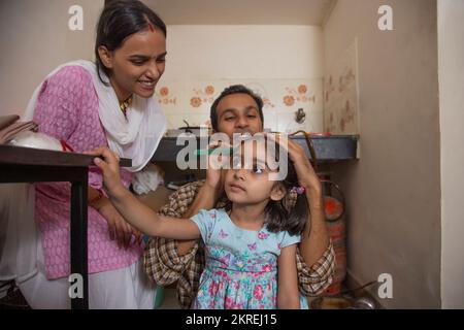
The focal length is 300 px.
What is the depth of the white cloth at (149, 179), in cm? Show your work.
Edge pixels: (131, 190), (160, 171)
Actual size ≈ 13.9 cm
Size in the image = √((160 − 131)² + (190 − 171)²) = 35 px
Depth = focal length × actual size ÷ size in the image = 300 × 13.9 ÷ 35 = 119.1 cm
